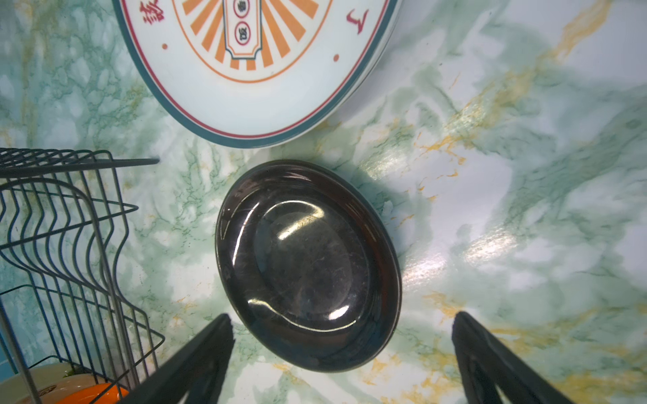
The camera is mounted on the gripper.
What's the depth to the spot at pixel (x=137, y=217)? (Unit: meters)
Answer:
Approximately 0.249 m.
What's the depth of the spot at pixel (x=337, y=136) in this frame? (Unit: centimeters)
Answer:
I'd say 15.6 cm.
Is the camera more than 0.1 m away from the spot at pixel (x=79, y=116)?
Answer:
yes
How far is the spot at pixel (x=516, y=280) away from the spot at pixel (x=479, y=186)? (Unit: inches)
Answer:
~2.4 in
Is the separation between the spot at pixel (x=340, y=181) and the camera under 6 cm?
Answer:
no
